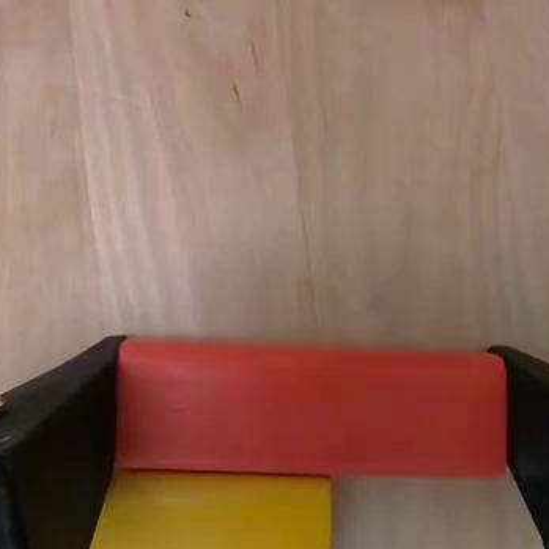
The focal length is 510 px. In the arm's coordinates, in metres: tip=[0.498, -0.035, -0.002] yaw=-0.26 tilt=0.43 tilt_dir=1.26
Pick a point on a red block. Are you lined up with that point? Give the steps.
Red block: at (310, 411)
Where the gripper would land: (317, 376)
Gap right in the image ≈ -0.003 m
Gap up in the image ≈ -0.005 m
Image right, in the arm's axes = (cos(yaw), sin(yaw)) = (cos(-0.26), sin(-0.26)) = (0.966, -0.257)
Image up, in the arm's axes = (-sin(yaw), cos(yaw)) = (0.257, 0.966)
Move = gap right × image right + gap up × image up = -0.003 × (0.966, -0.257) + (-0.005) × (0.257, 0.966) = (-0.004, -0.004) m
Goal = tip + move = (0.498, -0.035) + (-0.004, -0.004) = (0.494, -0.039) m
Length of the move = √((-0.004)² + (-0.004)²) = 0.006 m
Lined up (within 0.02 m)? 0.006 < 0.02, so yes
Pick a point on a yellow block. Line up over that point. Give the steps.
Yellow block: at (211, 519)
Where the gripper would land: (317, 376)
Gap right in the image ≈ -0.021 m
Gap up in the image ≈ -0.025 m
Image right, in the arm's axes = (cos(yaw), sin(yaw)) = (cos(-0.26), sin(-0.26)) = (0.966, -0.257)
Image up, in the arm's axes = (-sin(yaw), cos(yaw)) = (0.257, 0.966)
Move = gap right × image right + gap up × image up = -0.021 × (0.966, -0.257) + (-0.025) × (0.257, 0.966) = (-0.027, -0.019) m
Goal = tip + move = (0.498, -0.035) + (-0.027, -0.019) = (0.471, -0.054) m
Length of the move = √((-0.027)² + (-0.019)²) = 0.033 m
Lined up before the move (within 0.02 m)? 0.033 ≥ 0.02, so no
